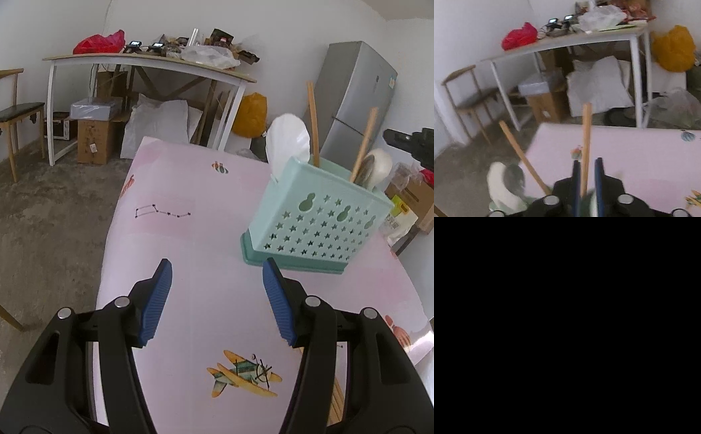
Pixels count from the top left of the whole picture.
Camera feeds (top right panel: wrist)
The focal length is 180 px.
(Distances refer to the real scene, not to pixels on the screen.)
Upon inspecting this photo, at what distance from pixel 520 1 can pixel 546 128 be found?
89.29 inches

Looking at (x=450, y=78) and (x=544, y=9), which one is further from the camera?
(x=544, y=9)

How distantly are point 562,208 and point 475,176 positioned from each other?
1385mm

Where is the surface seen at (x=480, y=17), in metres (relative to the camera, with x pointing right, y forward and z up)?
(-0.996, 1.665, 1.024)

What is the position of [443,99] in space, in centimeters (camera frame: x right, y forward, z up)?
(-119.3, 141.5, 11.0)

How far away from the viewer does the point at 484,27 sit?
5.693 feet

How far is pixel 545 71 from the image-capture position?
166.9 cm

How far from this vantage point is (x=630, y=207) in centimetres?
6.5

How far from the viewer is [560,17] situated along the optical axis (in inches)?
84.06

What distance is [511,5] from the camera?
6.600 ft

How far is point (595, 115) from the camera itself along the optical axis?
152.2cm

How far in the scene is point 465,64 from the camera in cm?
159.2

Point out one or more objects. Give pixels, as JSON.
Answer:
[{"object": "stick", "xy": [586, 145]}]

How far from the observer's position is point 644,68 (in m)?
1.525

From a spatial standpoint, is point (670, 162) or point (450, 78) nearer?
point (670, 162)

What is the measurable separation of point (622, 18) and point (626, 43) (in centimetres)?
93.3

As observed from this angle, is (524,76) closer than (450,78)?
No

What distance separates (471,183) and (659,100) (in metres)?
1.504
